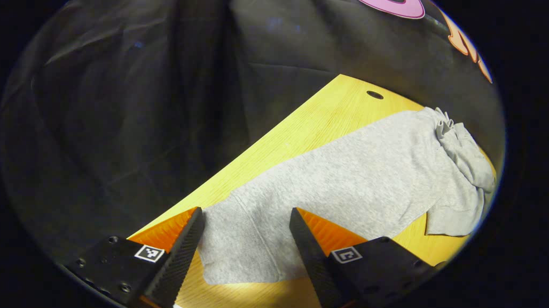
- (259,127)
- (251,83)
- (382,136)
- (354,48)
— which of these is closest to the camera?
(382,136)

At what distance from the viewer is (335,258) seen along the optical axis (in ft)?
0.230

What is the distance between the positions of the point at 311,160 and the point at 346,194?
0.210 feet

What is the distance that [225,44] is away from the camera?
445 mm

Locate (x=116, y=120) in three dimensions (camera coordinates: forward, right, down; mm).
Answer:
(252, -348, -79)

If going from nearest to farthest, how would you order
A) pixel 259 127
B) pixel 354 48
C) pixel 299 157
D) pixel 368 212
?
pixel 368 212 → pixel 299 157 → pixel 354 48 → pixel 259 127

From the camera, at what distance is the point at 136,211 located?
38.0cm

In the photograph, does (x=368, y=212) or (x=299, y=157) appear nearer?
(x=368, y=212)

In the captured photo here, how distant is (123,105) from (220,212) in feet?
1.156

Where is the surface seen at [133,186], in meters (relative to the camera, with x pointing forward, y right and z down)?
(0.350, -0.387, 0.116)

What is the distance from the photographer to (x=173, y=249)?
73 mm

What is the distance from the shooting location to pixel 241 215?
144mm

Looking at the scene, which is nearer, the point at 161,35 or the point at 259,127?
the point at 161,35

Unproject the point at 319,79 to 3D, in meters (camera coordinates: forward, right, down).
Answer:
(0.549, 0.170, -0.298)

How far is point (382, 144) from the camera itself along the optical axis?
0.778 ft

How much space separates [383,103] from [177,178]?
0.658 metres

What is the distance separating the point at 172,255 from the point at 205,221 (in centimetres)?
6.9

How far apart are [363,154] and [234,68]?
0.554m

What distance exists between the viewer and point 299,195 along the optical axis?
0.167m

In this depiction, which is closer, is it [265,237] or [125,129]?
[265,237]

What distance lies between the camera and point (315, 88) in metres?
0.576

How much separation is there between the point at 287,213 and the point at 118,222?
1.858ft

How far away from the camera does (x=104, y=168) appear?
0.856 feet
